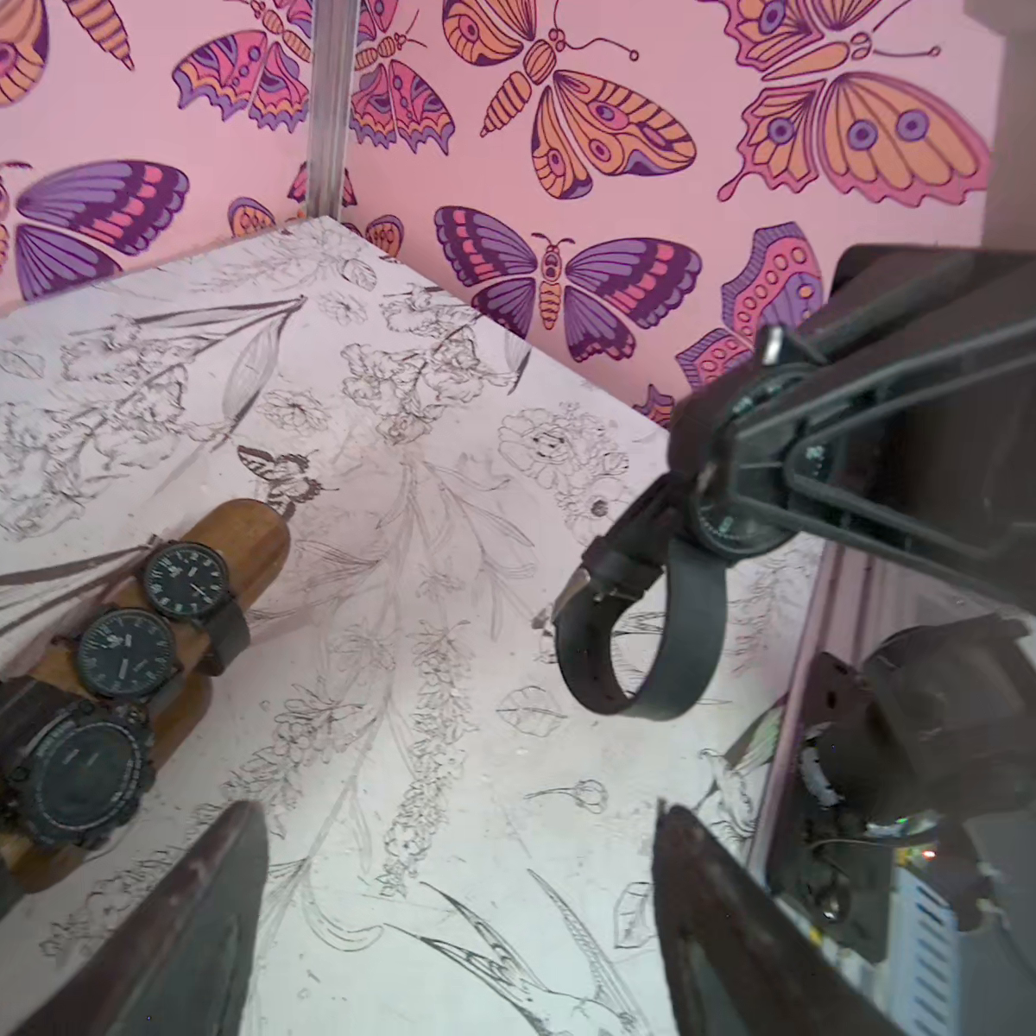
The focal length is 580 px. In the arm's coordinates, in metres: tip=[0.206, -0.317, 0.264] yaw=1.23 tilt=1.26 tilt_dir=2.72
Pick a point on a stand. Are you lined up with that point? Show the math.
Stand: pixel (253, 540)
Spot straight below the gripper: (331, 1027)
Offset right in the picture ≈ -0.082 m
Offset up in the picture ≈ 0.190 m
Picture right, in the arm's axes = (cos(yaw), sin(yaw)) = (cos(1.23), sin(1.23)) = (0.334, 0.942)
Picture up, in the arm's axes = (-sin(yaw), cos(yaw)) = (-0.942, 0.334)
Move = offset right · picture right + offset up · picture up = -0.082 · (0.334, 0.942) + 0.190 · (-0.942, 0.334) = (-0.206, -0.014) m
Target = tip + move = (0.206, -0.317) + (-0.206, -0.014) = (0.000, -0.331) m
Distance to move = √((-0.206)² + (-0.014)²) = 0.206 m
Lined up (within 0.02 m)? 0.206 ≥ 0.02, so no
